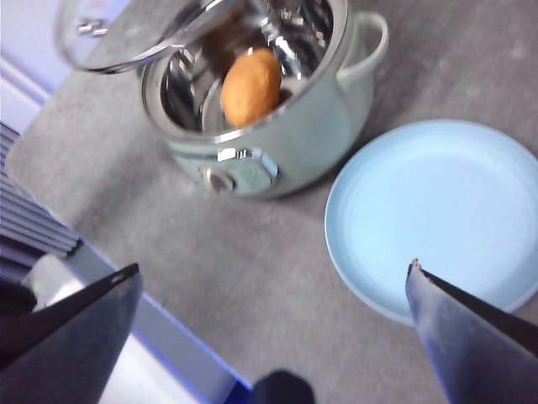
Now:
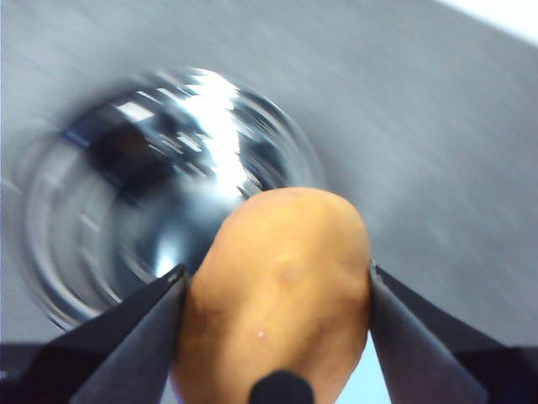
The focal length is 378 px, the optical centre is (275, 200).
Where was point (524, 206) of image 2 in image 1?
out of view
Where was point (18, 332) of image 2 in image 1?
[166, 211]
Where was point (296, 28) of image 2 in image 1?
out of view
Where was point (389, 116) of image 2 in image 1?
out of view
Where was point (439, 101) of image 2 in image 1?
out of view
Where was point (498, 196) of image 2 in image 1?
out of view
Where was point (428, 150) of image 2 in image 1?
out of view
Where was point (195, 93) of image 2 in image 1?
out of view
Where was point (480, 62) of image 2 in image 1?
out of view
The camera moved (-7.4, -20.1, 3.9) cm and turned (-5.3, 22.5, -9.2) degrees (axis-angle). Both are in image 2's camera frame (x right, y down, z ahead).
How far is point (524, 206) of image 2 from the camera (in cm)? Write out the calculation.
Same point in image 1: out of view, so can't triangulate
Depth ≈ 44.4 cm
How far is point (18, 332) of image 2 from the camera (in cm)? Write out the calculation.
Same point in image 1: (166, 211)
Lens distortion: small
With the camera's turn undone = (166, 211) rotated by (5.3, -22.5, 9.2) degrees = (-24, 138)
Parallax in y = 138 - 332 = -194 px
Pixels from centre = 138 - 200 = -62 px
Depth = (focal length · move down - pixels from centre · move ahead) / parallax = (378 · (-20.1) - (-62) · 3.9) / (-194) = (-7597.8 - (-241.8)) / (-194) = -7356 / (-194) = 37.9 cm
